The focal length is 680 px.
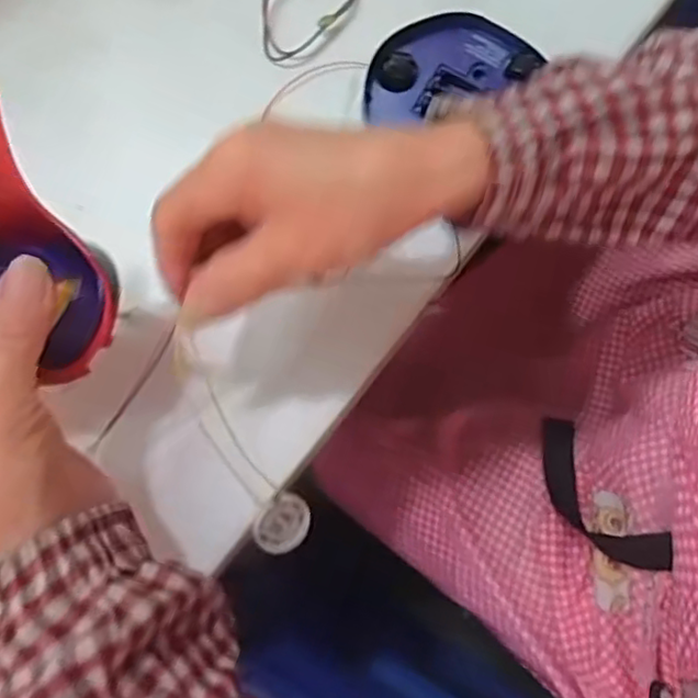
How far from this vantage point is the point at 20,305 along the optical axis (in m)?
0.275

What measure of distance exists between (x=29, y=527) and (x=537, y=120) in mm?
236

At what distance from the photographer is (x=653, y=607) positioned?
391 mm

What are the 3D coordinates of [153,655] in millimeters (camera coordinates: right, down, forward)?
(-66, 105, 278)

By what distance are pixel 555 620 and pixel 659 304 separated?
0.231 m

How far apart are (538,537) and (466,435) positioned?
0.091 m

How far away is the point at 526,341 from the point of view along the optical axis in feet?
1.857

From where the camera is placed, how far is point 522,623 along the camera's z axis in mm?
479

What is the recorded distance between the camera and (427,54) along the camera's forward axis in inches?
14.61

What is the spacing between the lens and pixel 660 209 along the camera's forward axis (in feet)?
0.908

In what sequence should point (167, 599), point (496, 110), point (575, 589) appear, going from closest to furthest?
point (496, 110) < point (167, 599) < point (575, 589)

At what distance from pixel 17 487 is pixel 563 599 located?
1.135 feet

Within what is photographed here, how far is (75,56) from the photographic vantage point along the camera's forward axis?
0.428 metres

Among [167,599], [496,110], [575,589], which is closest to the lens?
[496,110]

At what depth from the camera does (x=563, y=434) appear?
0.511 meters

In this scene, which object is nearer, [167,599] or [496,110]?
[496,110]

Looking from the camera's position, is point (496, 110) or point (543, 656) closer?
point (496, 110)

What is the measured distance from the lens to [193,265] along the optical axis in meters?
0.287

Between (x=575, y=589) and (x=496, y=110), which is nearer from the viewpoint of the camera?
(x=496, y=110)

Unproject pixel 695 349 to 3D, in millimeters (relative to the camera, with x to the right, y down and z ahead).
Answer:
(241, 0, 445)

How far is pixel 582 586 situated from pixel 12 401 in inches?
14.19

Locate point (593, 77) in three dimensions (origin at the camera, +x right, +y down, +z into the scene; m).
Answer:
(0.099, -0.110, 0.247)

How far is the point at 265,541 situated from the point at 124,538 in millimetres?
74
